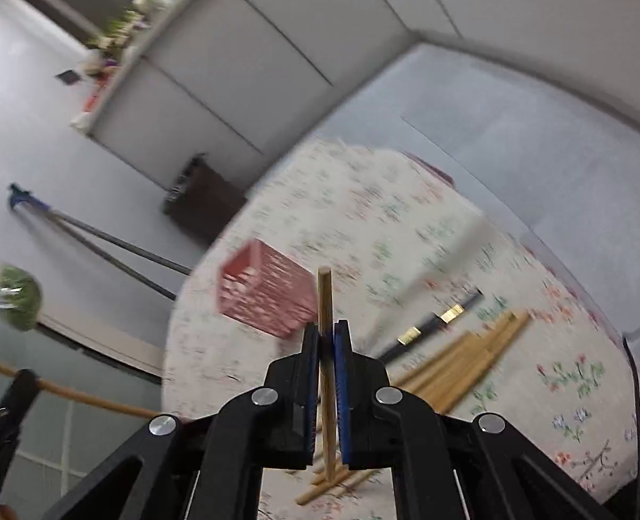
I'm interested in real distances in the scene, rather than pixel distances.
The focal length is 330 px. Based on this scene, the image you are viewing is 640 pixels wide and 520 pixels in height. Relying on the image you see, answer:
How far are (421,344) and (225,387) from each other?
0.966ft

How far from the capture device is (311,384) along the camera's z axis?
89 millimetres

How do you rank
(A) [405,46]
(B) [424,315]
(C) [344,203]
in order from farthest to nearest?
(A) [405,46] > (C) [344,203] > (B) [424,315]

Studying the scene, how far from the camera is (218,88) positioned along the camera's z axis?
1073 millimetres

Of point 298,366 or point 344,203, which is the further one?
point 344,203

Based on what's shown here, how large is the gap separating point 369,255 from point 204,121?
1070mm

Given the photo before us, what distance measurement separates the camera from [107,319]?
0.711 metres

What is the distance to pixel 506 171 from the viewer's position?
593mm

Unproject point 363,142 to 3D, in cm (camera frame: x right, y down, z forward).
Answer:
(13.9, -37.8, 100.3)

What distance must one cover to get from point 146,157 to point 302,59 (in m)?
0.740

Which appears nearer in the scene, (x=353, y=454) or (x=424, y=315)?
(x=353, y=454)

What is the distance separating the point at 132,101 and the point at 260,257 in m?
1.108

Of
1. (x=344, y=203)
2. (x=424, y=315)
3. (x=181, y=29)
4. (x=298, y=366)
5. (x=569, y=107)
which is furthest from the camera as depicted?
(x=181, y=29)

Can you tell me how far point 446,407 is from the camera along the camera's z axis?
23.4 cm

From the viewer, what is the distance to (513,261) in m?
0.253

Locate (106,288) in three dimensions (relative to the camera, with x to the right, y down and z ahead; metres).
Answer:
(-0.590, 0.081, 0.767)

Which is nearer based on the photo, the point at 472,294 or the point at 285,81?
the point at 472,294

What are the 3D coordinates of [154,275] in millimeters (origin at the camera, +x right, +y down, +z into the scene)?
(-531, 52, 960)

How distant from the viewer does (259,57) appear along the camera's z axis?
103.2cm

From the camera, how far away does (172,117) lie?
1099 mm

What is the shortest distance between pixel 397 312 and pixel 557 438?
19.2cm

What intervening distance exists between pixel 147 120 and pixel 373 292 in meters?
1.185

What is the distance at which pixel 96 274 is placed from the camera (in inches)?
29.99
